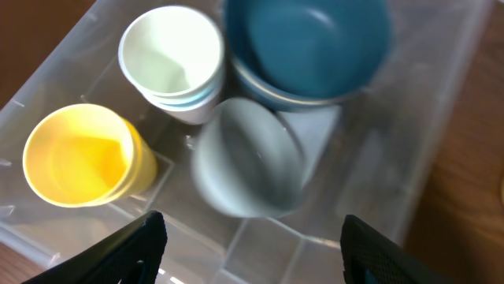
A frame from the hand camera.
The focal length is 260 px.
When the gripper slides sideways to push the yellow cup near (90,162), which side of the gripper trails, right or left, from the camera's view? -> right
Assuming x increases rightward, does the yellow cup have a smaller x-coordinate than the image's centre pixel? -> yes
